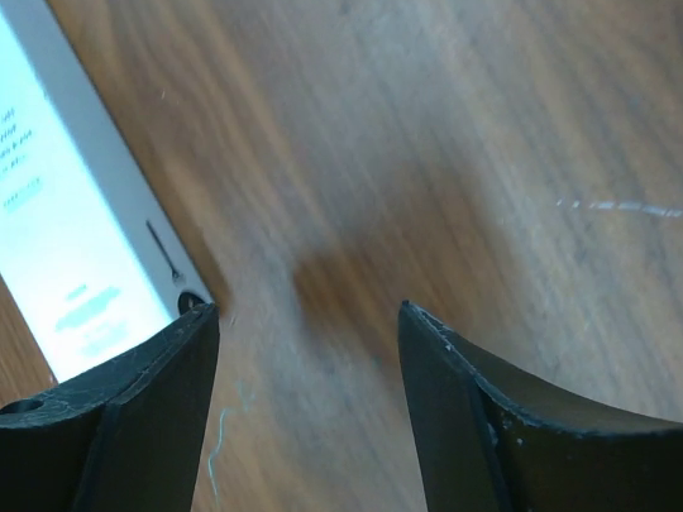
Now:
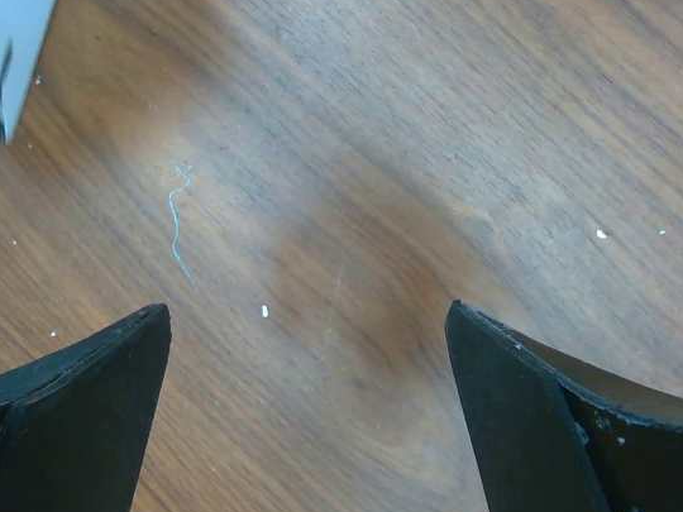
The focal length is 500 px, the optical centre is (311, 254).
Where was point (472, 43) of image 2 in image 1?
hidden
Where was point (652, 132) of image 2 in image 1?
out of view
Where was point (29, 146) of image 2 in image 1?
hidden
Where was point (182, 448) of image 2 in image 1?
out of view
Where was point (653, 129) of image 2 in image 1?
out of view
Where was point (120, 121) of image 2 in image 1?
hidden
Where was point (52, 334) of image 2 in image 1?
hidden
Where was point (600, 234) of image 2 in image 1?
out of view
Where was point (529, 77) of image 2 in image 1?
hidden
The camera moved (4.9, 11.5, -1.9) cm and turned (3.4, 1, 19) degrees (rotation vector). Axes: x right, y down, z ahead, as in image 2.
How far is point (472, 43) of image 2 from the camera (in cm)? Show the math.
In image 1: hidden, so can't triangulate
Depth by eye ≈ 19.2 cm
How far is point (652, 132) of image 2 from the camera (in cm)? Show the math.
In image 1: out of view, so can't triangulate
Depth by eye ≈ 18.3 cm
